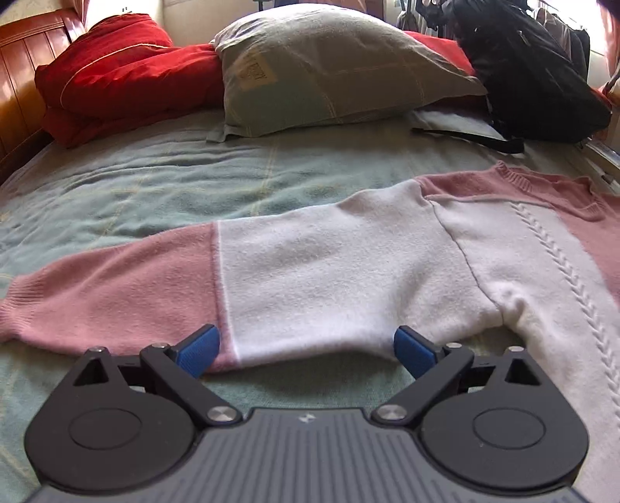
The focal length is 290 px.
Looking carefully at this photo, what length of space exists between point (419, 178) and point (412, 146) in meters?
0.12

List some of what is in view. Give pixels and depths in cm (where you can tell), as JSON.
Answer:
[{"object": "pale green bed cover", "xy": [155, 186], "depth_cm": 28.9}, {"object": "red cushion", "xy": [124, 66], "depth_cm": 44.9}, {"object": "grey-green checked pillow", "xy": [329, 66], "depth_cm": 36.1}, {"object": "black backpack", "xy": [535, 74]}]

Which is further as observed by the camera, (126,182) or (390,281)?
(126,182)

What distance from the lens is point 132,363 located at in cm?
8.0

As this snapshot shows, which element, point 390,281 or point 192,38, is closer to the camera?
point 390,281

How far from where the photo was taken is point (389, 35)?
369 mm

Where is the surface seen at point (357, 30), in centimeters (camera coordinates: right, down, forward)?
(8.7, -39.3, 37.1)

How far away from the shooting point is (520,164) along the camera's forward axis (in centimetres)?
31.7

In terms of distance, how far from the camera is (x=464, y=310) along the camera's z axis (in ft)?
0.51

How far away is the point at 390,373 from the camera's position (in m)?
0.14

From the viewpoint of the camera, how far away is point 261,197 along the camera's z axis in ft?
0.85

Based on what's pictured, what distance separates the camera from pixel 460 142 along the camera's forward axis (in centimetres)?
35.5

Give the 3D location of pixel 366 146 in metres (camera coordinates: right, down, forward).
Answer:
(0.075, -0.144, 0.339)

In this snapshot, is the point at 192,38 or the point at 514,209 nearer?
the point at 514,209

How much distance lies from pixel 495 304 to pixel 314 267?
12.0 cm

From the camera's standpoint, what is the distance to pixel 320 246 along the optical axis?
20.2 centimetres

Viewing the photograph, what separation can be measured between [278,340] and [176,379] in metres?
0.08

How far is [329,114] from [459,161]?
19.2 cm
